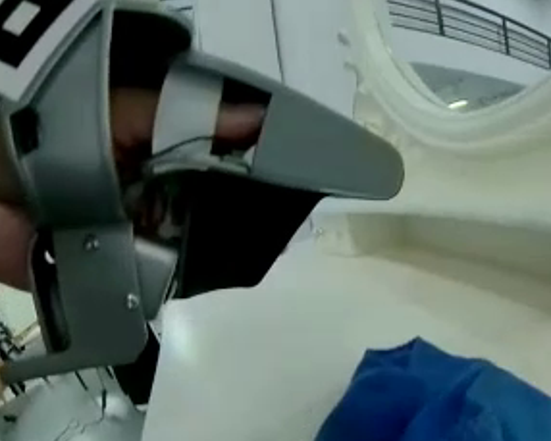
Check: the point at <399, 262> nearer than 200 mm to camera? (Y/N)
N

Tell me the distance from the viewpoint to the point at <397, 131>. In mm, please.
Roughly 542 mm.

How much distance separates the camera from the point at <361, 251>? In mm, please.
It's about 551 mm away.

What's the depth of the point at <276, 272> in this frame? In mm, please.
That's 585 mm.

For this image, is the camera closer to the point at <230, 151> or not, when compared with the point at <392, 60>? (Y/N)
Y

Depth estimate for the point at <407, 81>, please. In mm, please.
I'd say 495 mm.

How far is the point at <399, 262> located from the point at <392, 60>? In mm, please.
About 376 mm apart.

